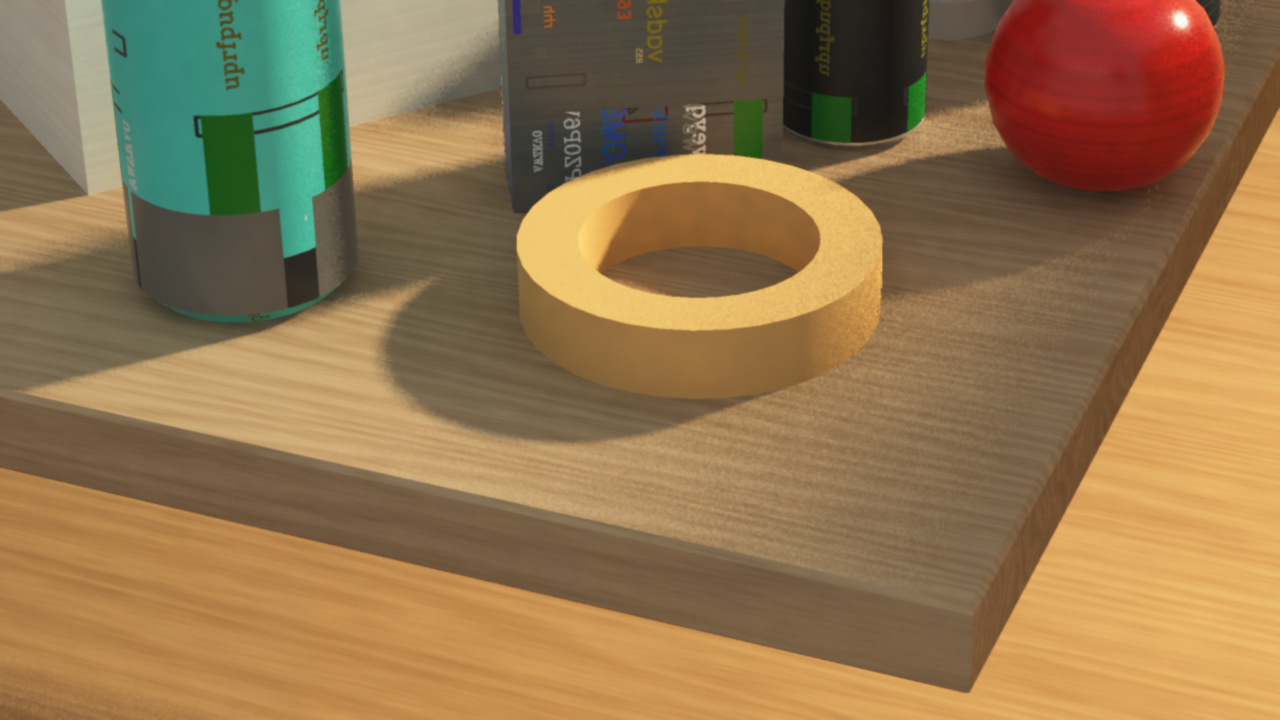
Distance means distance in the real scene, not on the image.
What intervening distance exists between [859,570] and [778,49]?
0.228 metres

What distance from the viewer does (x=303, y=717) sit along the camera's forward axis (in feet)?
6.147

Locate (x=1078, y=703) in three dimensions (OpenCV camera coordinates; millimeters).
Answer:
(271, 212, 1874)

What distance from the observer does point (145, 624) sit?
1960 mm

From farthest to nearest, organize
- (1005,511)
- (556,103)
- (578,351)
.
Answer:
(556,103), (578,351), (1005,511)

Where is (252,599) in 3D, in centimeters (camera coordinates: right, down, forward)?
(-25.3, 15.6, 198.2)

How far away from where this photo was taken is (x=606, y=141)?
39.64 inches

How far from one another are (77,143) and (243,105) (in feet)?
0.443

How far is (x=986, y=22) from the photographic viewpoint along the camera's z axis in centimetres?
113.1

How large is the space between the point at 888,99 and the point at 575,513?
0.246 meters

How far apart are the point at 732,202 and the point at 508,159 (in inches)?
3.31

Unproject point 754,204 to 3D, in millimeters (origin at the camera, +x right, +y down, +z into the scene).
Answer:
(37, -50, 982)

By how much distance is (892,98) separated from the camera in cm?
104.2

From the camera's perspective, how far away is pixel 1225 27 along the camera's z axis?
3.725 feet

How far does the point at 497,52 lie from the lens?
1092mm

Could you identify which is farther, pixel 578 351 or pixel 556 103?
pixel 556 103

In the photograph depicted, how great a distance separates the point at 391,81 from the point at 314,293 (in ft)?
0.468

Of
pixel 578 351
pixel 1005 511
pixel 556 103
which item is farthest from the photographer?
pixel 556 103

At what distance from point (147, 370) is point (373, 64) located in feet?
0.596

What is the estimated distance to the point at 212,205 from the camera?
92.9cm

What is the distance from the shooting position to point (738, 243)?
99.2 centimetres

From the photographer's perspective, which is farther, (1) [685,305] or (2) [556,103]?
(2) [556,103]

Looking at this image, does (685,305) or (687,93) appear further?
(687,93)
